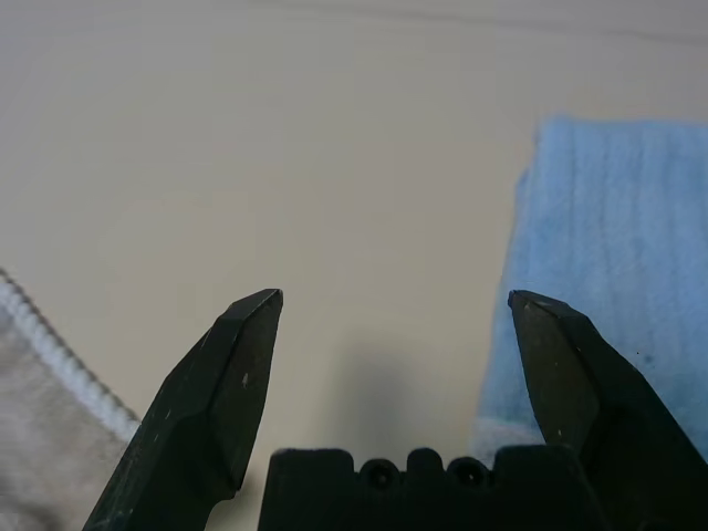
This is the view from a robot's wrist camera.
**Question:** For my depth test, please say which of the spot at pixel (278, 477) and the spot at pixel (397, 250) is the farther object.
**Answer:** The spot at pixel (397, 250).

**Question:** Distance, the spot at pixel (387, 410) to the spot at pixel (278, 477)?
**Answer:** 0.119 metres.

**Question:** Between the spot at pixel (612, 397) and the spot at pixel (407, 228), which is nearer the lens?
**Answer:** The spot at pixel (612, 397).

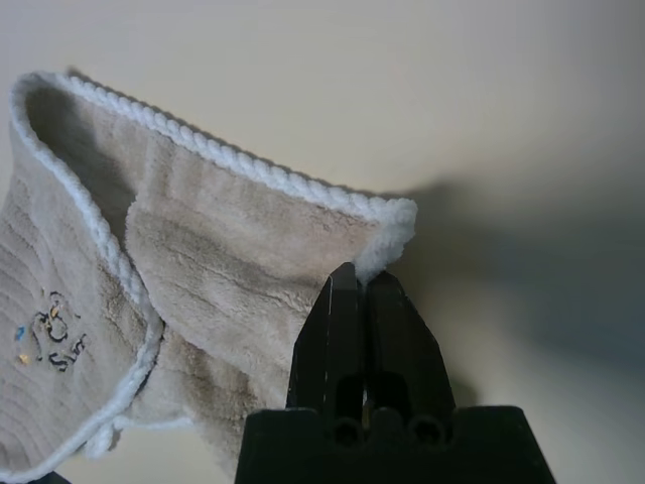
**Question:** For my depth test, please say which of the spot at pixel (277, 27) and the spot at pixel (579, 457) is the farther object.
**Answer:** The spot at pixel (277, 27).

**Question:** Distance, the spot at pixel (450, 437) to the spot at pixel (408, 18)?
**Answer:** 0.140 metres.

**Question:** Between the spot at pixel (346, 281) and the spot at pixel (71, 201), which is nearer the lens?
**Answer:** The spot at pixel (346, 281).

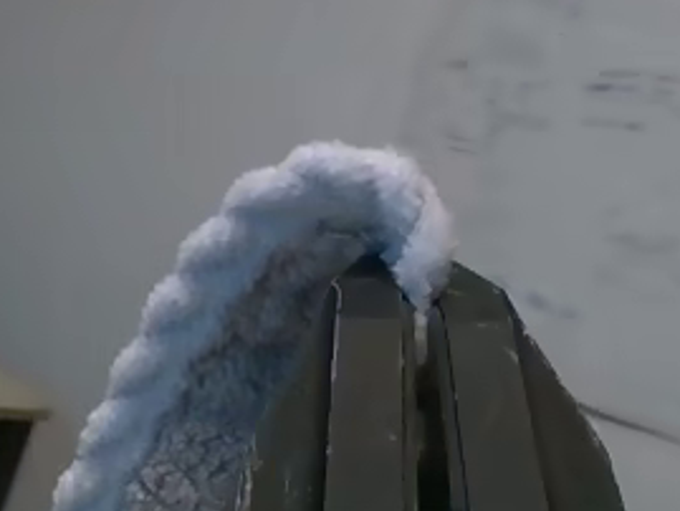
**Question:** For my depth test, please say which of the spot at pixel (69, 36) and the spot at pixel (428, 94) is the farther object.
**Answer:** The spot at pixel (69, 36).

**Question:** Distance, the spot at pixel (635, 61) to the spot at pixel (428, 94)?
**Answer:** 0.320 metres.

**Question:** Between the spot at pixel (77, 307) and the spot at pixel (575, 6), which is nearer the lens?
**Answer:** The spot at pixel (575, 6).

